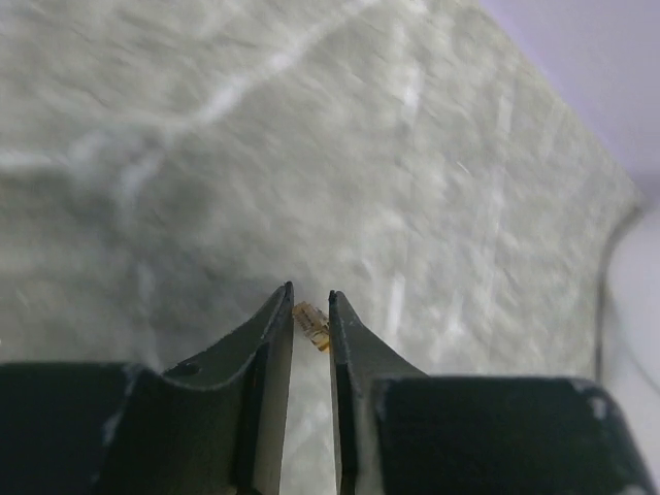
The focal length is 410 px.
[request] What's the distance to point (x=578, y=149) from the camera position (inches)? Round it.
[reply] Around 14 inches.
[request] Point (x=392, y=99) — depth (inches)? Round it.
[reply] Around 8 inches.
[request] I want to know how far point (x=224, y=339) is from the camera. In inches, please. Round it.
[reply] It's roughly 4 inches from the lens.
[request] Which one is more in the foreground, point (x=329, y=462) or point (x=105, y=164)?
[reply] Looks like point (x=105, y=164).
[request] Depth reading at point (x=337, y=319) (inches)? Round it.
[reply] Looks like 4 inches.
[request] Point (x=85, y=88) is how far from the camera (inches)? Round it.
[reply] 5 inches, roughly.
